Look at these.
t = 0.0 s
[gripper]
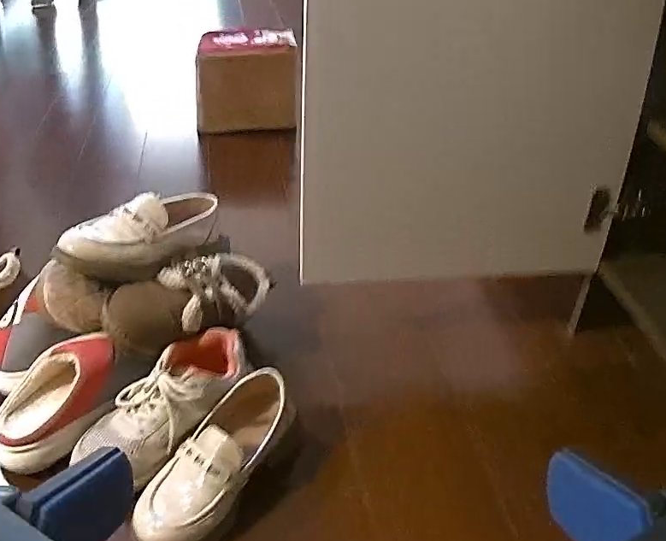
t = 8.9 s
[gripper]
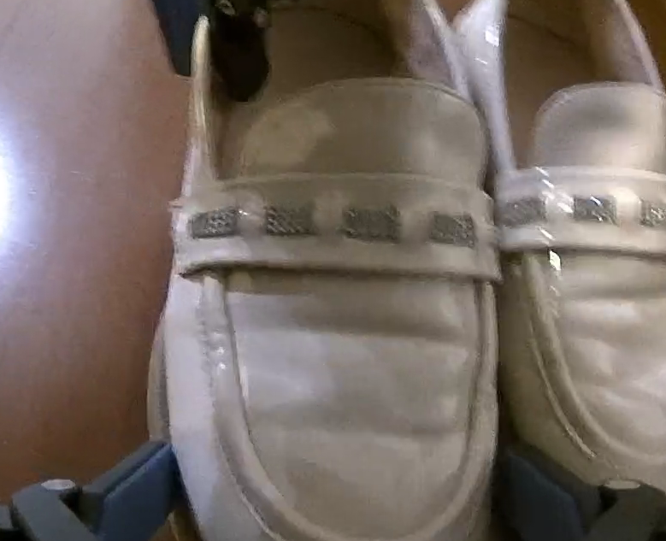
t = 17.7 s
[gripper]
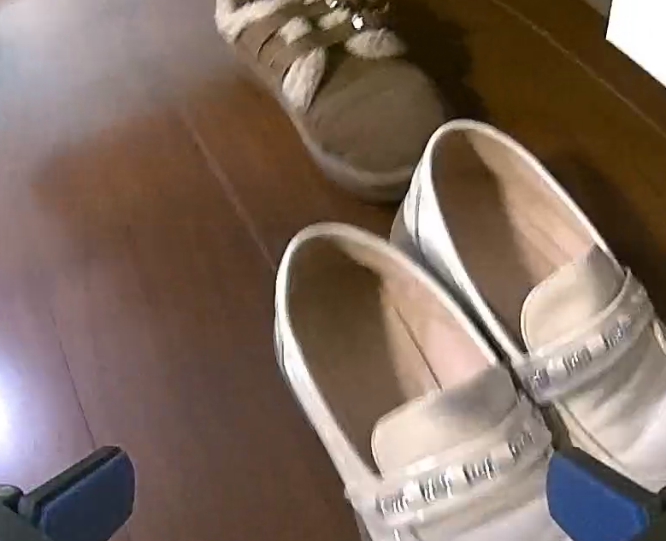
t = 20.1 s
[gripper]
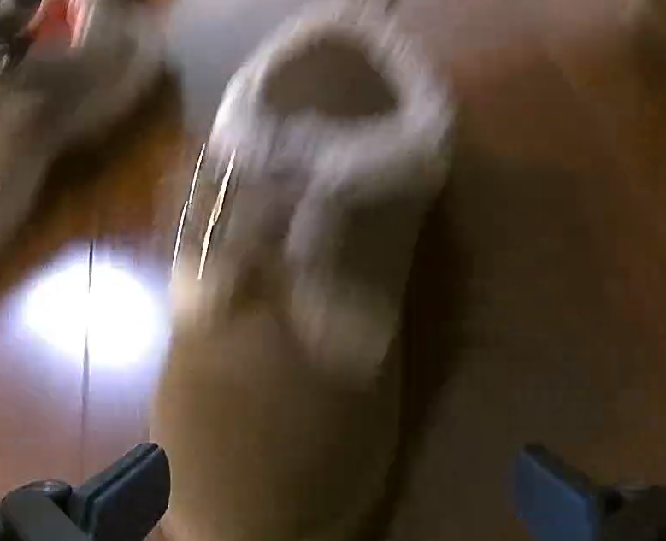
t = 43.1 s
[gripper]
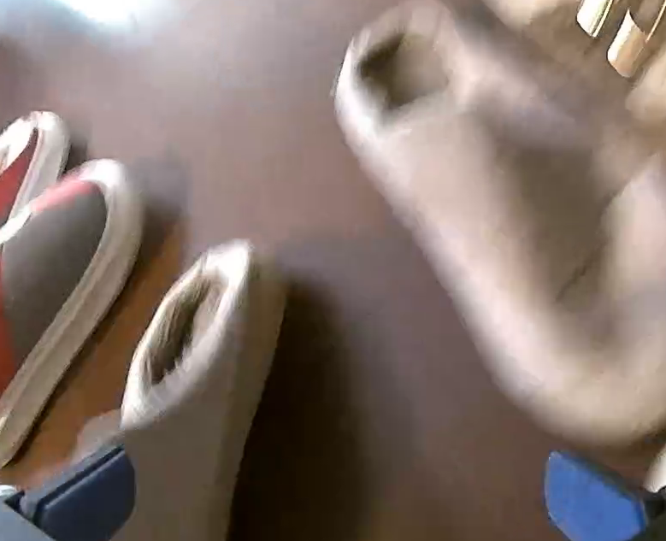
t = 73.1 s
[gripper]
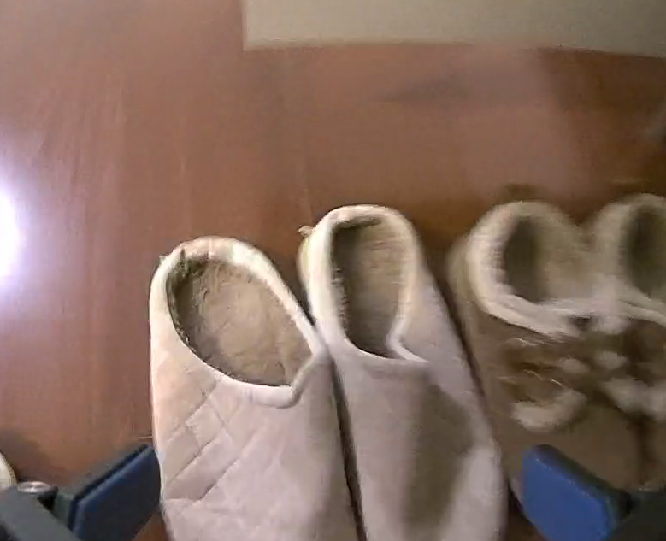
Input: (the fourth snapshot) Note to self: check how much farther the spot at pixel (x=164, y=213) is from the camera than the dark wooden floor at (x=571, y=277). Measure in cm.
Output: around 8cm
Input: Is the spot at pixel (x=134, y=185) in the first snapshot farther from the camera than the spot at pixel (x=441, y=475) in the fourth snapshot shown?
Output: yes
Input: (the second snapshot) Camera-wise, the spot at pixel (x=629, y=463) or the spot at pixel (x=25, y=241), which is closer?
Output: the spot at pixel (x=629, y=463)
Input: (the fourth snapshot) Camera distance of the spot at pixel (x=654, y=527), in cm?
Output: around 7cm
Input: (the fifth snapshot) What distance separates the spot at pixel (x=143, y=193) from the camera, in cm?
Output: around 49cm
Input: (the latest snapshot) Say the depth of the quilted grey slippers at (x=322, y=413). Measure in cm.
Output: around 37cm
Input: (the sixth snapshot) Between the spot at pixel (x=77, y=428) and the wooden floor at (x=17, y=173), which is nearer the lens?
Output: the spot at pixel (x=77, y=428)
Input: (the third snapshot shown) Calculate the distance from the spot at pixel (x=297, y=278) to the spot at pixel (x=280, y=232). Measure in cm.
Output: around 13cm
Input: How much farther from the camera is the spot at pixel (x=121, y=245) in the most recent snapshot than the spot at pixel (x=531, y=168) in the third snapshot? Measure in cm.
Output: 17cm
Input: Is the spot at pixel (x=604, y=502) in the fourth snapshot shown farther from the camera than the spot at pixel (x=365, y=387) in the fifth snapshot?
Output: no
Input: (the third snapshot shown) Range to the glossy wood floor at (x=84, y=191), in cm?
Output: around 46cm
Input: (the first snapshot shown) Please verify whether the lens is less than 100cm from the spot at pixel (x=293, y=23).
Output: no
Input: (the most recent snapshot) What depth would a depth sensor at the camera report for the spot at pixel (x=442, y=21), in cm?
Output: around 39cm
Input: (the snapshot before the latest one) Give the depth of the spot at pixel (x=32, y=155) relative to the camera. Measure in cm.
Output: around 56cm
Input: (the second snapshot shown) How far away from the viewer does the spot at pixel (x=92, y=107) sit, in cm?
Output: around 26cm
